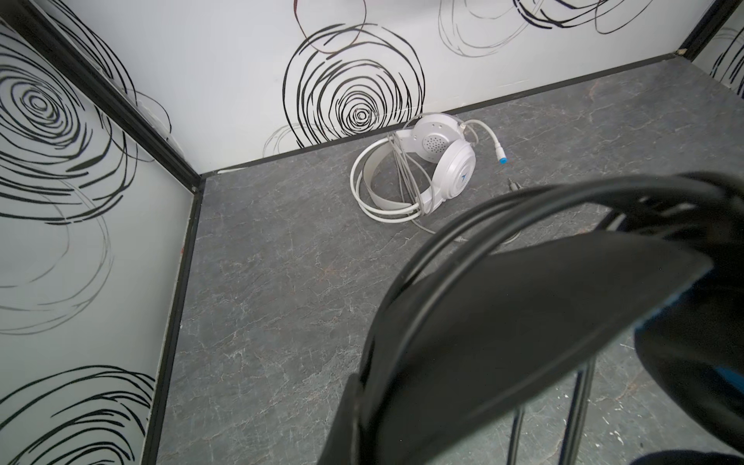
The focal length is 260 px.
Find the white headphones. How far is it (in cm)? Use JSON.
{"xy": [435, 139], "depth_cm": 47.5}
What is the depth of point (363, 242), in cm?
46.7
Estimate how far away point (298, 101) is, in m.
0.558
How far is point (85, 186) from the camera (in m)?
0.408
